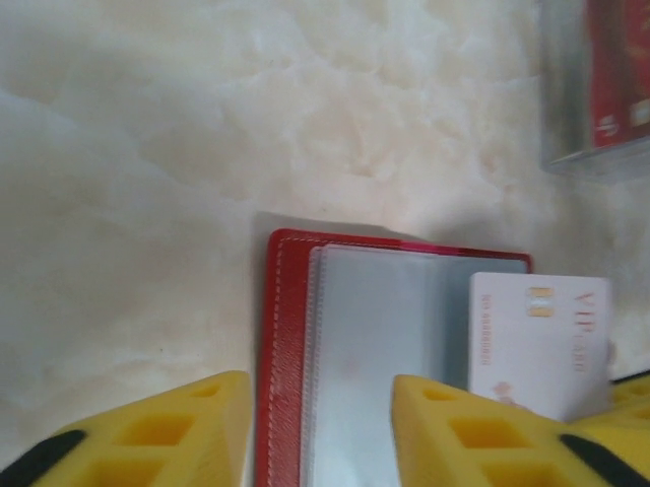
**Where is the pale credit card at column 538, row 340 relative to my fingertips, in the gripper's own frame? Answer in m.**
right by 0.084 m, down by 0.028 m, forward by 0.053 m

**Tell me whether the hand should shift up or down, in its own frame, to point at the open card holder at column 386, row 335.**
down

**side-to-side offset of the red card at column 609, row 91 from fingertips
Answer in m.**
right by 0.150 m

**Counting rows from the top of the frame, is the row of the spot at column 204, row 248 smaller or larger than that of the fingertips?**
smaller

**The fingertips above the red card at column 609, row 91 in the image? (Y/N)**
N

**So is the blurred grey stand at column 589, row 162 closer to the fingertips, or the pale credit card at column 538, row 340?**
the pale credit card

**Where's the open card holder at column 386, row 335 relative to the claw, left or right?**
right

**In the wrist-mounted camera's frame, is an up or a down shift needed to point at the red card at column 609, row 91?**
up

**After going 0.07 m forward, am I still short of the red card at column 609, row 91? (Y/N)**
Y

